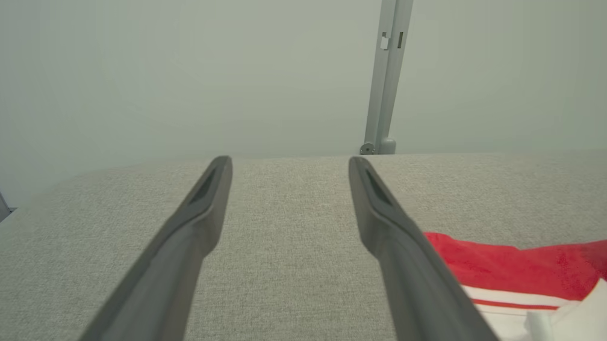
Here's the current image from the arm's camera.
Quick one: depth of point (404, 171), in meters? 0.39 m.
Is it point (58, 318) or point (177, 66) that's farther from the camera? Point (177, 66).
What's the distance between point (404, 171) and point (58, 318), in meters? 0.38 m.
